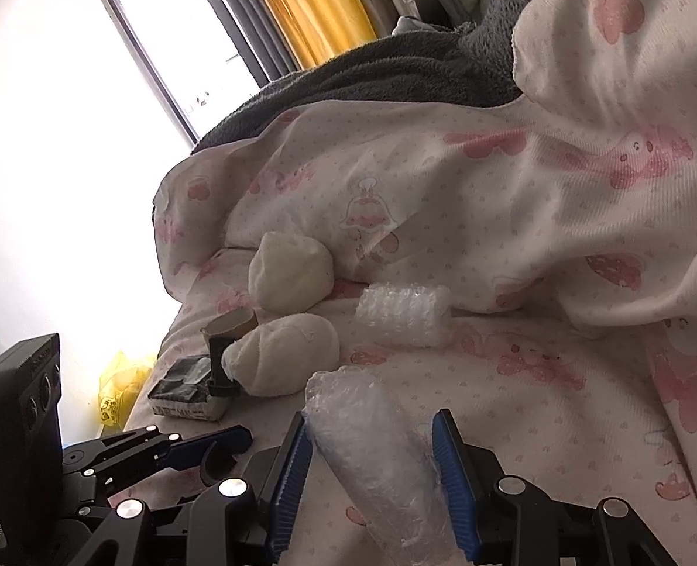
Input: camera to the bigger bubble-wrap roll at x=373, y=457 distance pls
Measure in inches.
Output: 3.7
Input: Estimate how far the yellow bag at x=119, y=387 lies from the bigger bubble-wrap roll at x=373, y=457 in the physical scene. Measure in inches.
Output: 48.1
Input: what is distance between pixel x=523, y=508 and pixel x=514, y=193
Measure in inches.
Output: 5.8
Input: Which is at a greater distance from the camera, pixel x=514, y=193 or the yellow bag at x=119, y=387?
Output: yellow bag at x=119, y=387
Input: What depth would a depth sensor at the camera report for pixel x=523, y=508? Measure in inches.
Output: 2.3
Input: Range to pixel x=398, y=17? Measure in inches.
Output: 54.2
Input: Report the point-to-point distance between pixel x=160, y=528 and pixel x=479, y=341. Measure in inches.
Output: 7.1
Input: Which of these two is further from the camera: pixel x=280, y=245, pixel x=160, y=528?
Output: pixel x=280, y=245
